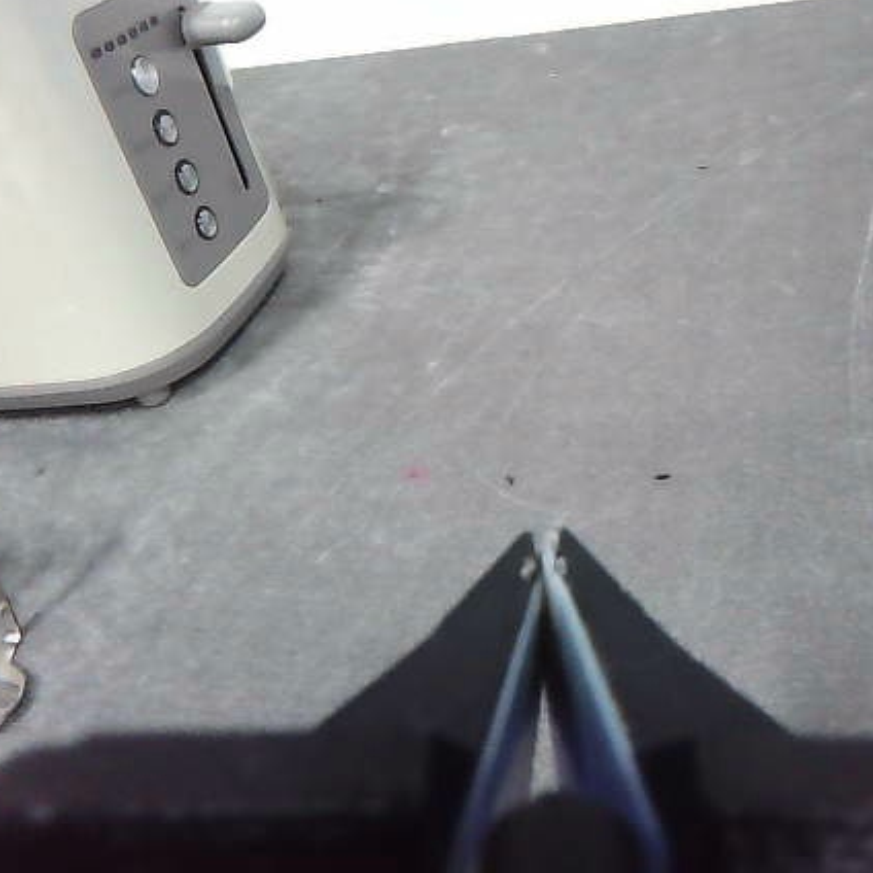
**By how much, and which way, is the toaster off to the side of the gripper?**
170 mm left

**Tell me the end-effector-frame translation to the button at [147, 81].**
151 mm left, 48 mm up, 266 mm forward

